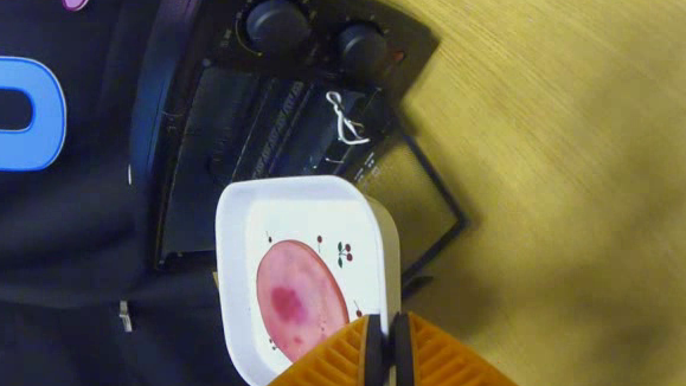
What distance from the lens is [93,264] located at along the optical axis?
927 millimetres

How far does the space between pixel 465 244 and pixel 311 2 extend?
23.4cm

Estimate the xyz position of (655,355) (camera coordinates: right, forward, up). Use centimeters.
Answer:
(19.9, 17.2, -13.3)

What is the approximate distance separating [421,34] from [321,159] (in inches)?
5.67

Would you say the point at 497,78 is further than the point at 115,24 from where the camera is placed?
No

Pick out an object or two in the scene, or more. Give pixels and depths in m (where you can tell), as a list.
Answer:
- wooden desk (668, 110): 0.163 m
- black toaster oven (271, 110)
- white dish (307, 269)

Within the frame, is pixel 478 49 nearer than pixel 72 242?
Yes

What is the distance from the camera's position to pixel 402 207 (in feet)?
1.14

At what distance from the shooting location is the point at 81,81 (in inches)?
24.58

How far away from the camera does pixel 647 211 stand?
18.2 cm

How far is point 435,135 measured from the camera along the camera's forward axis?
31.3 cm

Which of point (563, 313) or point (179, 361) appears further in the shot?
point (179, 361)

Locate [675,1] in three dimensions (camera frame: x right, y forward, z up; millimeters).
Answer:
(198, 140, 130)

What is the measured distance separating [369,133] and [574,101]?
0.533ft

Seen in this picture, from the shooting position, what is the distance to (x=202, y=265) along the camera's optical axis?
0.39 metres

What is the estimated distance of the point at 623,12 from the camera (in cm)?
17.2

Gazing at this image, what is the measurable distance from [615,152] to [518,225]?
93 mm

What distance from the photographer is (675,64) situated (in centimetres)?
15.3
